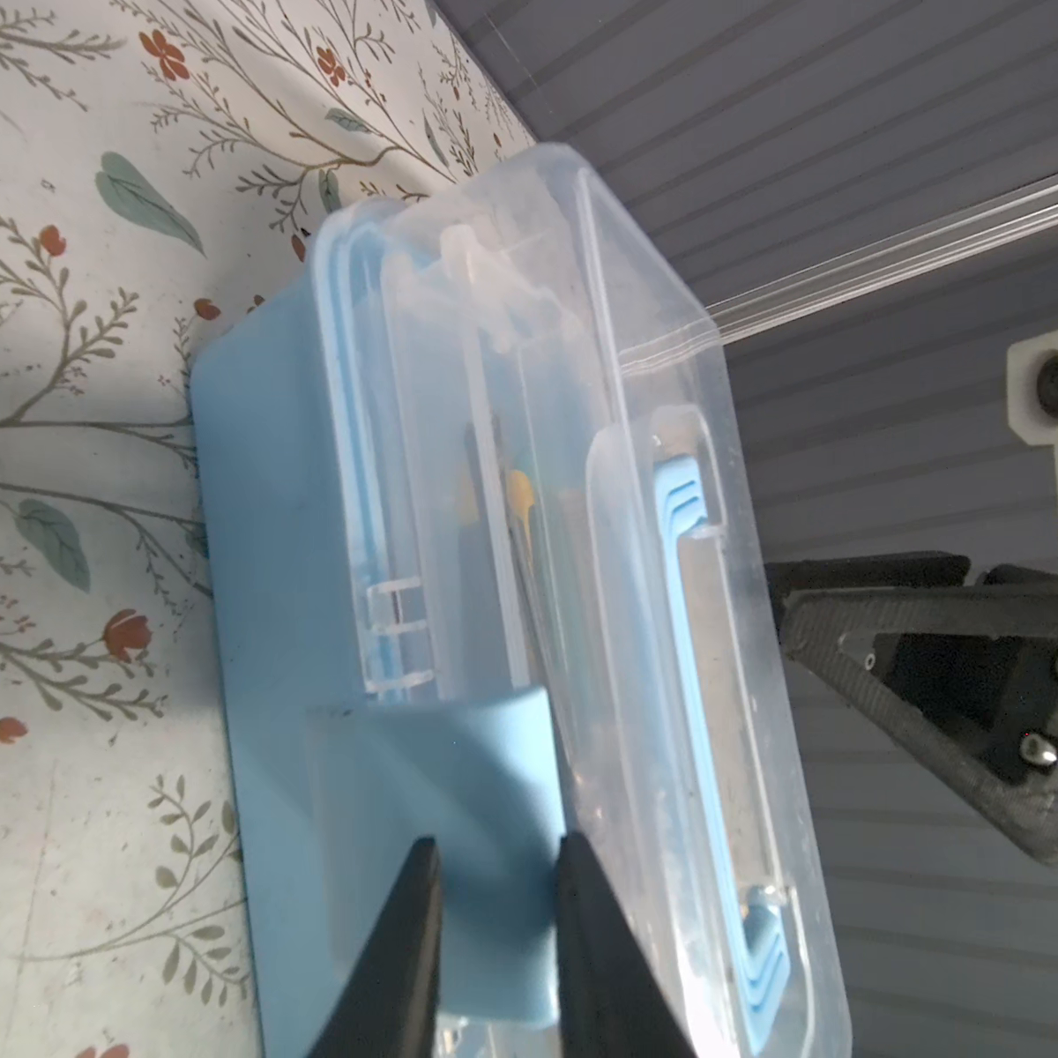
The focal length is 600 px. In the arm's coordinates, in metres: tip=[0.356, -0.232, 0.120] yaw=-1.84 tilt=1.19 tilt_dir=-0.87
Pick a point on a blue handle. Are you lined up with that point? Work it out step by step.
Blue handle: at (681, 504)
Going straight down, the gripper lands at: (492, 874)
Error right in the image ≈ 0.050 m
Error up in the image ≈ 0.074 m
Image right, in the arm's axes = (cos(yaw), sin(yaw)) = (cos(-1.84), sin(-1.84)) = (-0.266, -0.964)
Image up, in the arm's axes = (-sin(yaw), cos(yaw)) = (0.964, -0.266)
Move = error right × image right + error up × image up = 0.050 × (-0.266, -0.964) + 0.074 × (0.964, -0.266) = (0.058, -0.068) m
New position = tip + move = (0.356, -0.232) + (0.058, -0.068) = (0.414, -0.300) m
Length of the move = √(0.058² + (-0.068)²) = 0.089 m
Lined up (within 0.02 m)? 0.089 ≥ 0.02, so no
